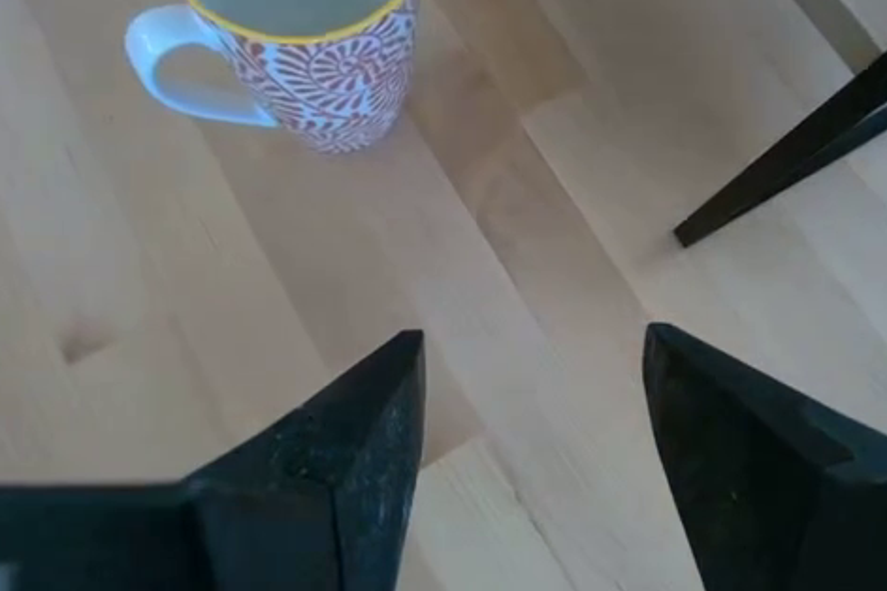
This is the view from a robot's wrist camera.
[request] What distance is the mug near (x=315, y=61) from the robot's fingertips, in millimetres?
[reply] 143
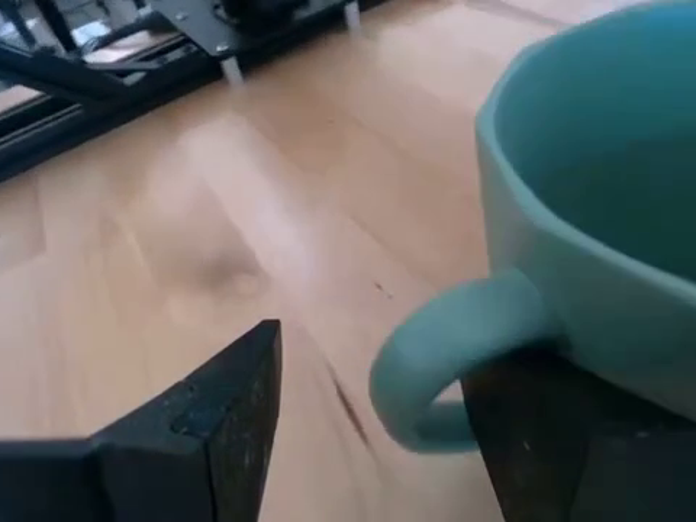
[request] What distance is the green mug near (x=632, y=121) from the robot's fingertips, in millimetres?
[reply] 85
